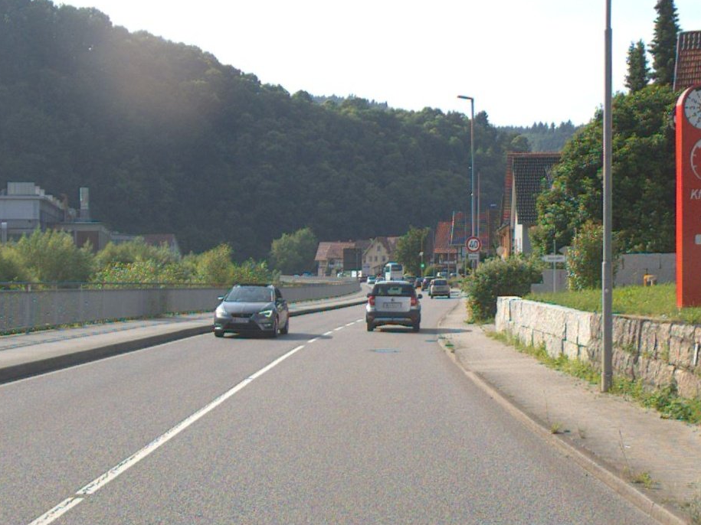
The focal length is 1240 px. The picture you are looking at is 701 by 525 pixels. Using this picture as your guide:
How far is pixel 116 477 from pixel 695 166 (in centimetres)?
1039

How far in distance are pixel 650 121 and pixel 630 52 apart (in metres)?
25.4

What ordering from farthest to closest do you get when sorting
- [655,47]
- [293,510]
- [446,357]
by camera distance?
[655,47] > [446,357] > [293,510]

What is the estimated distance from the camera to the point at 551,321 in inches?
972

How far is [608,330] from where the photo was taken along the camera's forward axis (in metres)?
16.5

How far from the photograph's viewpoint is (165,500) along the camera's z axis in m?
8.63

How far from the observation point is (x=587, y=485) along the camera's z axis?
9788mm

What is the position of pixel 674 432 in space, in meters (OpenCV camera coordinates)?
(3.18, 1.59, 12.10)

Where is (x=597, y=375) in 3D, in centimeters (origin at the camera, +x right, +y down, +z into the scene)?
(364, 159, 1817)

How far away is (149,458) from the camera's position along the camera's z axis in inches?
428

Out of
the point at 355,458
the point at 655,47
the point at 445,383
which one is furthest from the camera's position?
the point at 655,47

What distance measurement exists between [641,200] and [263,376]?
2824 centimetres

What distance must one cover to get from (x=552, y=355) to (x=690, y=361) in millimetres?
10548

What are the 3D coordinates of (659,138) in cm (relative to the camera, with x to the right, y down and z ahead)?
(1149, -442, 4605)

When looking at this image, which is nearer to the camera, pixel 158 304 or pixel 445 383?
pixel 445 383

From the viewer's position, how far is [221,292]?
56300 millimetres

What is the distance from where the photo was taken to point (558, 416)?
13.8 m

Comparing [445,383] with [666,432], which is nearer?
[666,432]

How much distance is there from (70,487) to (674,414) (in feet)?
22.6

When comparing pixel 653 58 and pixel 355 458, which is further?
pixel 653 58

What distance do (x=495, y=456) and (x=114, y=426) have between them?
435 centimetres

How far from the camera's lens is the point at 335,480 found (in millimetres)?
9852

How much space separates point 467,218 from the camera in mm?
46398
